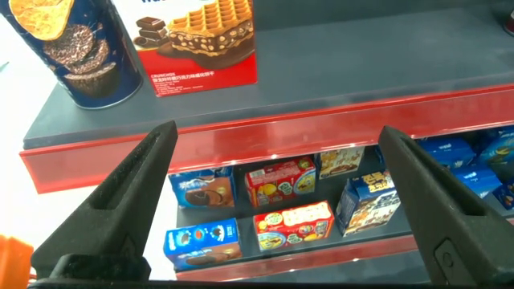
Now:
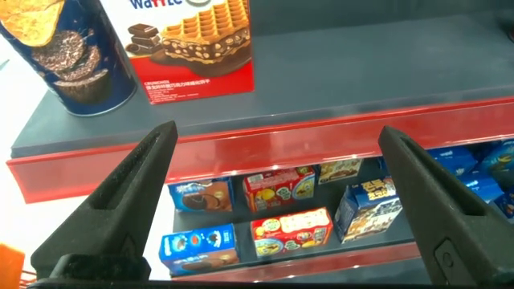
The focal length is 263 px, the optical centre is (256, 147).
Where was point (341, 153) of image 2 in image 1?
[339, 142]
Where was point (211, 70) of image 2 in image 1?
[216, 62]
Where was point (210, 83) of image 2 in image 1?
[215, 75]
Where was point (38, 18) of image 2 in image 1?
[50, 13]
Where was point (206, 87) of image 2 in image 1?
[210, 80]
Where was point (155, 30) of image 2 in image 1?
[162, 23]
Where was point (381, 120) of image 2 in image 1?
[379, 109]
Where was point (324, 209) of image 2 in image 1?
[325, 203]
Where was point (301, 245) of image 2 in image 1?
[303, 238]
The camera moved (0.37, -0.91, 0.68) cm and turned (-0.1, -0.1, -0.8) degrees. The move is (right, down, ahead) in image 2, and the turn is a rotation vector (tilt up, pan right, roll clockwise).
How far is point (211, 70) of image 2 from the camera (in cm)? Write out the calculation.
Same point in image 1: (216, 62)
Lens distortion: small
With the camera's turn undone = (216, 62) rotated by (0.1, 0.1, 0.8) degrees = (218, 61)
Parallax in y = 61 − 70 = -9 px, too small to triangulate
Depth ≈ 20.4 cm
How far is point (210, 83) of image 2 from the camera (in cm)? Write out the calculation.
Same point in image 1: (215, 75)
Lens distortion: small
With the camera's turn undone = (215, 75) rotated by (0.1, 0.1, 0.8) degrees = (216, 74)
Parallax in y = 74 − 83 = -9 px, too small to triangulate
Depth ≈ 21.3 cm
